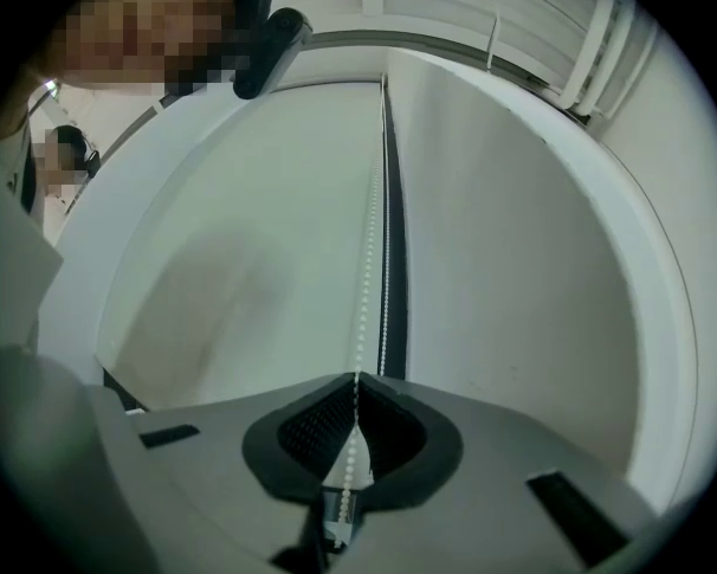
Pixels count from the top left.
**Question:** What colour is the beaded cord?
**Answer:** The beaded cord is white.

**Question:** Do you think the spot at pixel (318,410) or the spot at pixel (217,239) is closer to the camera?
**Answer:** The nearer one is the spot at pixel (318,410).

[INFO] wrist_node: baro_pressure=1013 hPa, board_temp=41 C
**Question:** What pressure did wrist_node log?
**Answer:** 1013 hPa

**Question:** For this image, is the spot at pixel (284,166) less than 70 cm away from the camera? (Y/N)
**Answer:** Y

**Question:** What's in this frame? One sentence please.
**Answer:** A fisheye view past a gripper, with a white beaded cord running up between two pale panels and a pixelated face at the top left.

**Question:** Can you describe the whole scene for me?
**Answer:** A wide fisheye camera looks along a gripper toward large pale panels with a dark vertical strip between them, and a string of beads runs down to the gripper. A person with a pixelated face leans in at the top left, and another pixelated face shows at the left edge. White pipe-like bars are visible at the top right.

